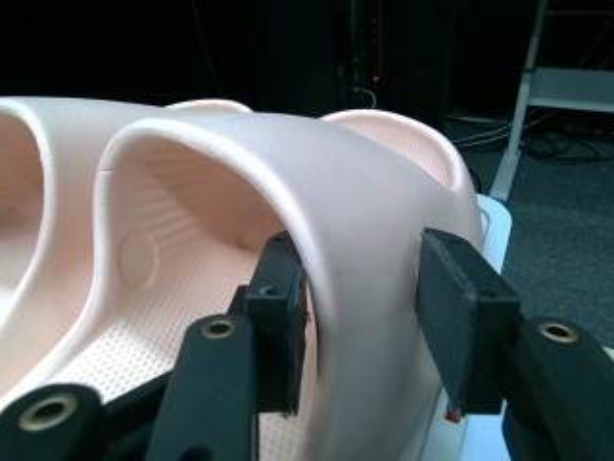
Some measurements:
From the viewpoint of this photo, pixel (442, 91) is 55.2 inches away.
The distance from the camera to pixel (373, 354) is 3.6 inches.
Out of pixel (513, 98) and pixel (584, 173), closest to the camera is pixel (584, 173).
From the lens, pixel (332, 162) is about 4.0 inches away.
